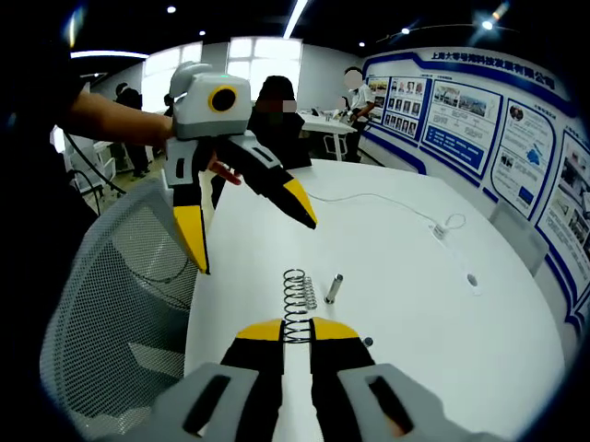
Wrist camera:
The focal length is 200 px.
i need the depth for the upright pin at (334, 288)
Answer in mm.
255 mm.
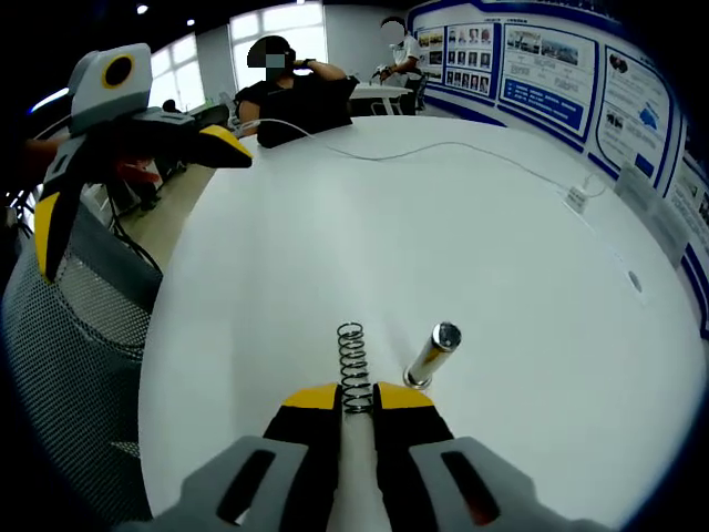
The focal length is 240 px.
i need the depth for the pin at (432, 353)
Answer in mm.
82 mm.
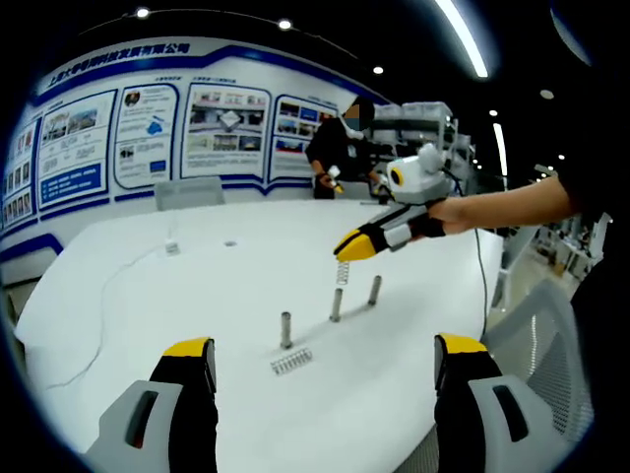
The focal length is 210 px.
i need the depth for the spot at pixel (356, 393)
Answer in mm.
192 mm.
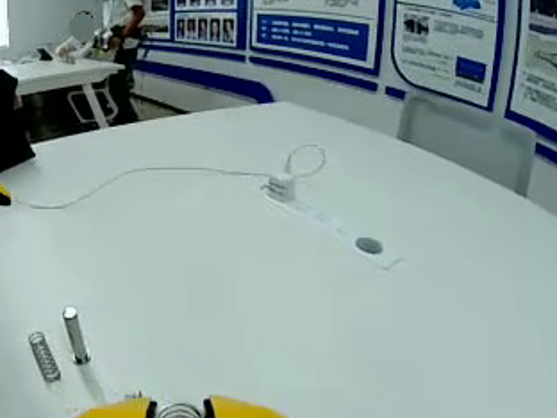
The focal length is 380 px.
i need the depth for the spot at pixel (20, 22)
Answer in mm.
3245 mm.
